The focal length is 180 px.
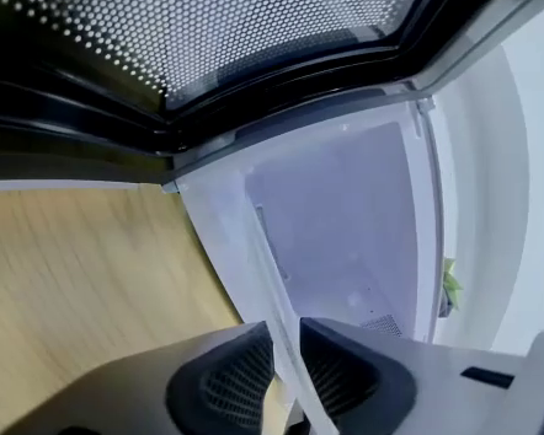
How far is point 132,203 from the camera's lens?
13.2 centimetres

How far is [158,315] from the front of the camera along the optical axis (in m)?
0.123

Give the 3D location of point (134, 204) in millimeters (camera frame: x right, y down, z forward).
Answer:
(-112, -12, 135)

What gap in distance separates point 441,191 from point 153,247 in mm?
260

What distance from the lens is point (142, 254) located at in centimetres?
12.9

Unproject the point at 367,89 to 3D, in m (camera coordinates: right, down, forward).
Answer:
(0.056, -0.079, 0.093)

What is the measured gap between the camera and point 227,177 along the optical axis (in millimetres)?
160

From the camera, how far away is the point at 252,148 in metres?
0.150

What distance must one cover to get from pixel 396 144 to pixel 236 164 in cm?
14.4

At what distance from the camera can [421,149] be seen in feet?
0.428

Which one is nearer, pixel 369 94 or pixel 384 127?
pixel 369 94

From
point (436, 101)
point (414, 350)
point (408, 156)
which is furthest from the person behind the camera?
point (436, 101)

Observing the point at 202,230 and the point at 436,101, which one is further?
the point at 436,101

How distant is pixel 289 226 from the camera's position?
0.414 metres

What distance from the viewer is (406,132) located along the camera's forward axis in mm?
130

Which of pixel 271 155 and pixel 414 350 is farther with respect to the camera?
pixel 271 155

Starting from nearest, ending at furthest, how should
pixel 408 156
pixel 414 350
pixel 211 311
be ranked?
pixel 414 350
pixel 408 156
pixel 211 311

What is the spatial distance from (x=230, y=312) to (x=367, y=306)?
237 mm

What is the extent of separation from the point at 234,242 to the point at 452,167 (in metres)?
0.620

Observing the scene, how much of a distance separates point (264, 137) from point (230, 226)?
8.6cm

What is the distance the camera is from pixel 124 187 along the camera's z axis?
5.02 inches

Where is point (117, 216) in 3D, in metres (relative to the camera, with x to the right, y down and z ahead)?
(-0.114, -0.002, 0.117)

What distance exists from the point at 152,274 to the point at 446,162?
26.61 inches
